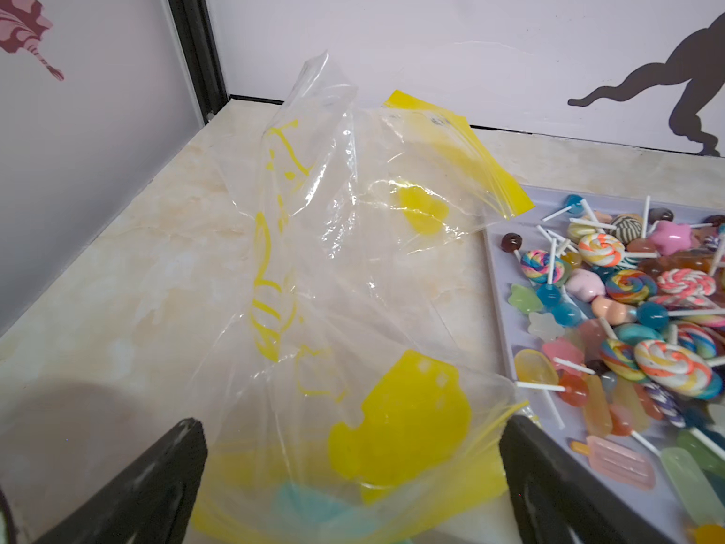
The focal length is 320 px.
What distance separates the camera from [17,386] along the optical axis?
0.16m

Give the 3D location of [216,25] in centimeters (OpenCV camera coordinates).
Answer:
(-18.8, -29.6, 38.4)

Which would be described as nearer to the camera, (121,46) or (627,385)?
(627,385)

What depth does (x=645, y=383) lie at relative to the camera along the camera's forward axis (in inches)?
6.84

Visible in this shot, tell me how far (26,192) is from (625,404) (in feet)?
1.38

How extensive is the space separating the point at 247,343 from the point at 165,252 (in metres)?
0.10

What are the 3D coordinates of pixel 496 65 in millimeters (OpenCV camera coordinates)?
(157, -229, 374)

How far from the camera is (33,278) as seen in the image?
253 mm

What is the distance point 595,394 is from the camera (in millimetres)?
172

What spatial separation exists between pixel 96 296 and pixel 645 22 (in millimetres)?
551

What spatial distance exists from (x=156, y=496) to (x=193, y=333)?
0.408ft

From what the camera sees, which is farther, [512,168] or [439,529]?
[512,168]

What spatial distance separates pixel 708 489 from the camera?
0.15 m

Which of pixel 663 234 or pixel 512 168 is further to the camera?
pixel 512 168

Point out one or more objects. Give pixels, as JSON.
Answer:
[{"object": "clear ziploc bag", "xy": [333, 262]}]

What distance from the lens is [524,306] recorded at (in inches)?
8.34

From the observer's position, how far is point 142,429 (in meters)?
0.15

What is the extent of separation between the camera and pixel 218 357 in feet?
0.58
